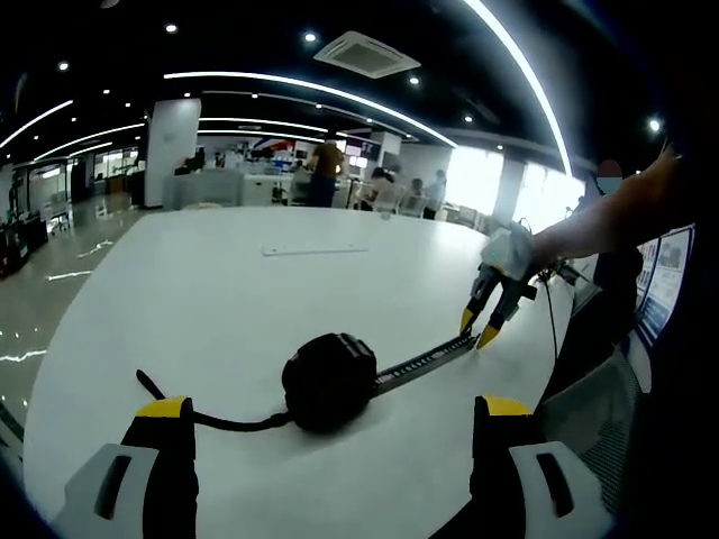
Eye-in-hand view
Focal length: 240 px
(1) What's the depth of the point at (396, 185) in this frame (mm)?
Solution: about 3176 millimetres
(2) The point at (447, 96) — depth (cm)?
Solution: about 309.0 centimetres
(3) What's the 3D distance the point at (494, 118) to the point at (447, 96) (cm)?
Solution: about 108.5 centimetres
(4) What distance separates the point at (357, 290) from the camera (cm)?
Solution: about 46.3 centimetres
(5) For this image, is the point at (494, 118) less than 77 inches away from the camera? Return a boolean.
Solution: false
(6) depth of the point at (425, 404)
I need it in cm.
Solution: about 24.0 centimetres
